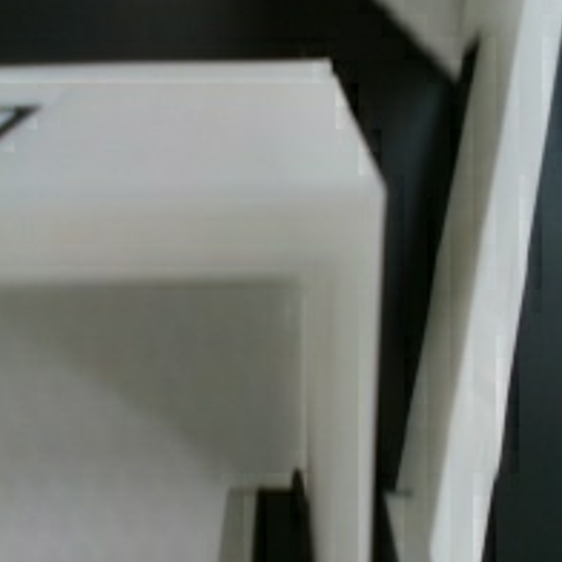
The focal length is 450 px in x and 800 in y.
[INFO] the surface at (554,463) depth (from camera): 0.21 m
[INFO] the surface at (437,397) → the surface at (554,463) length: 0.08 m
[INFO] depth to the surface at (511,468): 0.20 m
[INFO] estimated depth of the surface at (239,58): 0.18 m
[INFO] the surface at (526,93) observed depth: 0.19 m
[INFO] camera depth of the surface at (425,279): 0.20 m
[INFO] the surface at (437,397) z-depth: 0.18 m
